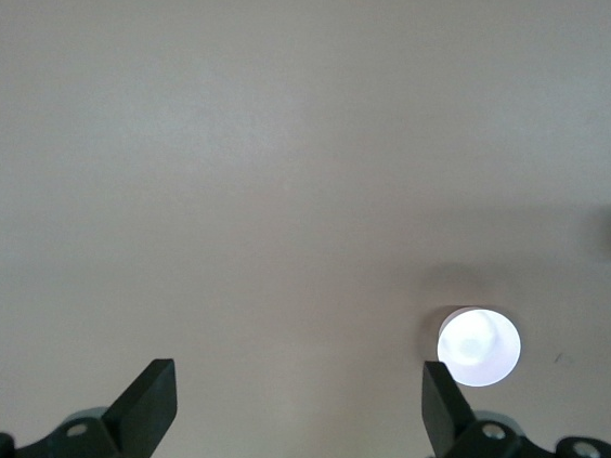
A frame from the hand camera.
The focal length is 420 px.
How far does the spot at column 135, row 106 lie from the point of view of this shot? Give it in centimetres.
63.0
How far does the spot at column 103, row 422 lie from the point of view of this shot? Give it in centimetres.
11.6
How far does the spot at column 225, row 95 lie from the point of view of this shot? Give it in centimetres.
61.5
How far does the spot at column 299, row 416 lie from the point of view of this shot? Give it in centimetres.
68.3
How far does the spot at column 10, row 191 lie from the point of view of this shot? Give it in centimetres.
67.0
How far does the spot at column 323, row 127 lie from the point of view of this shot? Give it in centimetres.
60.8
